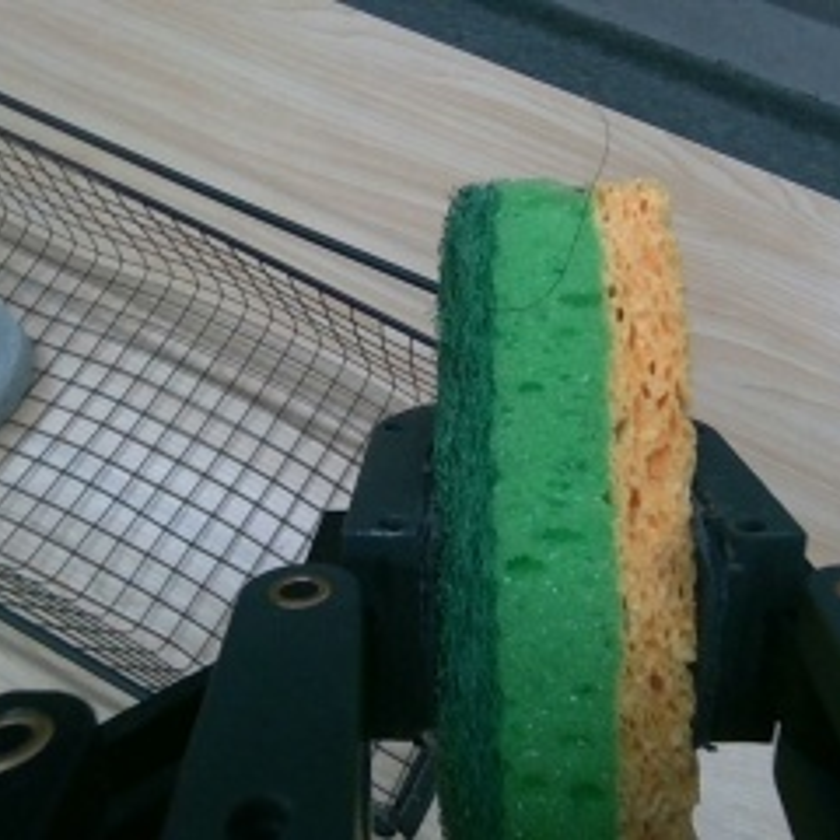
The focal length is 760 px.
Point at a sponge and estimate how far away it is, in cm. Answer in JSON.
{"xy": [561, 460], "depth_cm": 7.1}
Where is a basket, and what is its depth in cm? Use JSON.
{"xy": [155, 481], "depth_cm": 31.8}
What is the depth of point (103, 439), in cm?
32.5
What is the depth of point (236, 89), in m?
0.41
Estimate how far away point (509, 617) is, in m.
0.07
